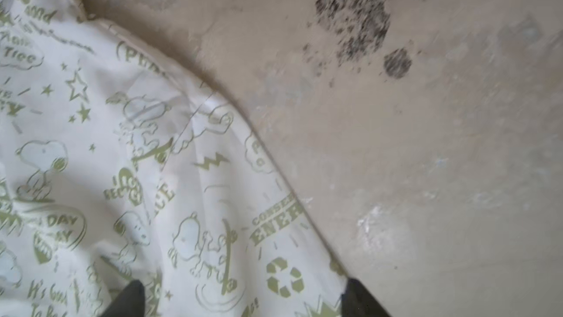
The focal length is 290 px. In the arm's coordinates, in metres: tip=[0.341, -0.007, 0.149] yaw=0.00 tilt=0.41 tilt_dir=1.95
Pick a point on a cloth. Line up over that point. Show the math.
Cloth: pixel (41, 168)
Where the gripper would land: (271, 182)
Offset right in the image ≈ -0.204 m
Offset up in the image ≈ 0.002 m
Image right, in the arm's axes = (cos(yaw), sin(yaw)) = (cos(0.00), sin(0.00)) = (1.000, 0.000)
Image up, in the arm's axes = (-sin(yaw), cos(yaw)) = (0.000, 1.000)
Move = offset right × image right + offset up × image up = -0.204 × (1.000, 0.000) + 0.002 × (0.000, 1.000) = (-0.204, 0.002) m
Goal = tip + move = (0.341, -0.007) + (-0.204, 0.002) = (0.137, -0.005) m
Length of the move = √((-0.204)² + 0.002²) = 0.204 m
Lined up to begin with (within 0.02 m)? 0.204 ≥ 0.02, so no
